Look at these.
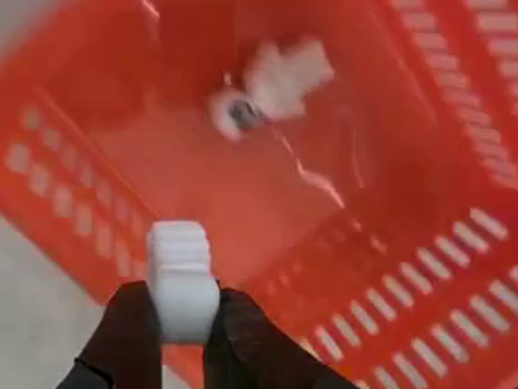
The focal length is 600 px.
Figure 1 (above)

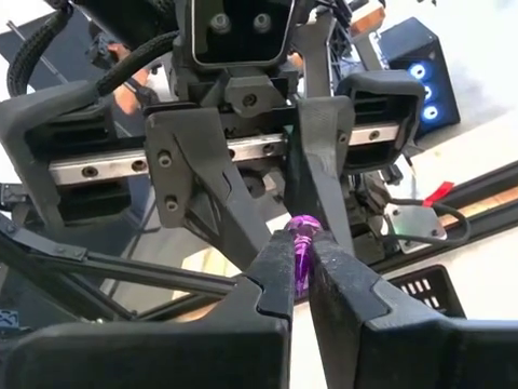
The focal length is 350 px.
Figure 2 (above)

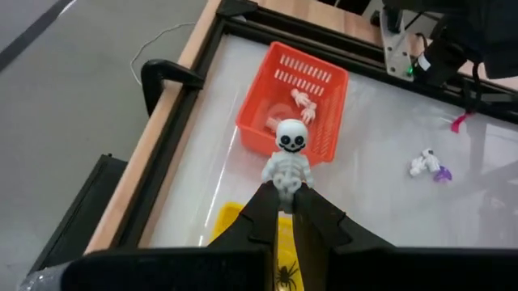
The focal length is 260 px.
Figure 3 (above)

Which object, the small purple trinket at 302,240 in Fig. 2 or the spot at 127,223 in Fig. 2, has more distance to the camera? The spot at 127,223 in Fig. 2 sits farther back.
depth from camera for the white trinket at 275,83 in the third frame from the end About 17.0 cm.
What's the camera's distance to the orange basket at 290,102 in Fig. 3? Approximately 37.4 cm.
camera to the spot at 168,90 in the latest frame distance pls Maybe 33.9 cm.
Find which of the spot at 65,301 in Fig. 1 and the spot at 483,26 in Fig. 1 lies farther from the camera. The spot at 65,301 in Fig. 1 is more distant.
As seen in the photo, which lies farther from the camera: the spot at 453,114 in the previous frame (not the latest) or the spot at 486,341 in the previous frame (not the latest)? The spot at 453,114 in the previous frame (not the latest), I'd say.
